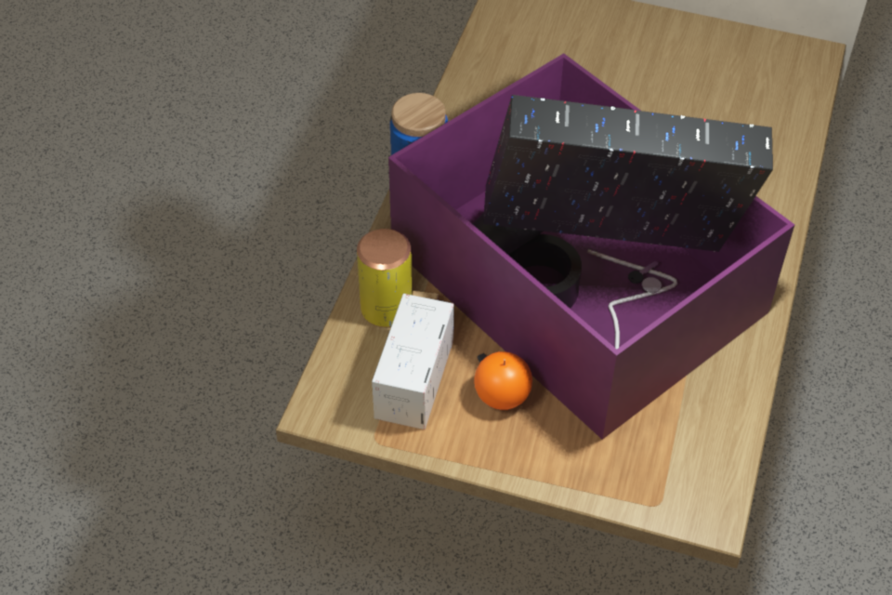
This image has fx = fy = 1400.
### What does the can measure across?
Looks like 6 cm.

### Compute the real length of the box seen at [624, 173].
Maybe 30 cm.

### How far is the key from where the picture was taken?
About 183 cm from the camera.

